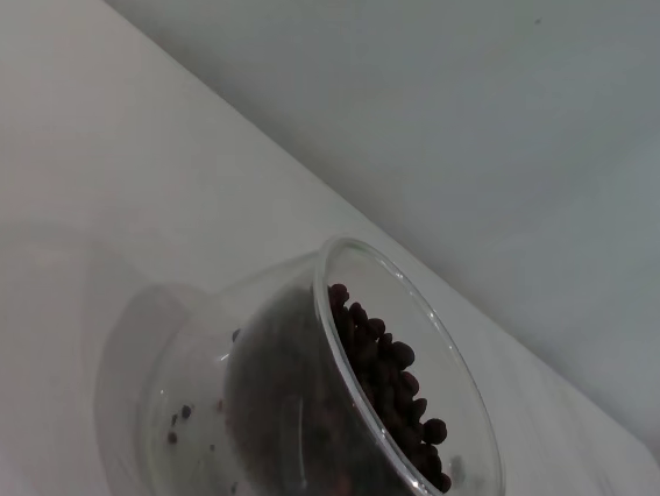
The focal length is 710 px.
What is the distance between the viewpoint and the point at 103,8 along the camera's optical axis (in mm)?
332

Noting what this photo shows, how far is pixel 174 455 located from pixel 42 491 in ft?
0.146

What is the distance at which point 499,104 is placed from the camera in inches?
17.30

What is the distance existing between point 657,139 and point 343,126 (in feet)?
0.710

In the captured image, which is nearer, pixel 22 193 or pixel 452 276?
pixel 22 193

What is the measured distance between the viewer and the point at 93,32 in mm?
314

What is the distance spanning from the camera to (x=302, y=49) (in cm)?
38.7

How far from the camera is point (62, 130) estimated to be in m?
0.258

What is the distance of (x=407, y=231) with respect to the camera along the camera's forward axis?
0.516 meters

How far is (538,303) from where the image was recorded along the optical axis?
605 mm

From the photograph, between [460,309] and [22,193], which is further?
[460,309]

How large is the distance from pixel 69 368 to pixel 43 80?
0.120 metres

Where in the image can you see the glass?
(190, 425)

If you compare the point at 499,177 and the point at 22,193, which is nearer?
the point at 22,193

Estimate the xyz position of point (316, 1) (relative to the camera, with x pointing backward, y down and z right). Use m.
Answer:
(-0.367, -0.127, -0.007)

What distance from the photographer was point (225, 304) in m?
0.275

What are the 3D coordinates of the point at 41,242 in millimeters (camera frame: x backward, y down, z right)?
(-219, -2, -89)

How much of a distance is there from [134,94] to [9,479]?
0.622 feet
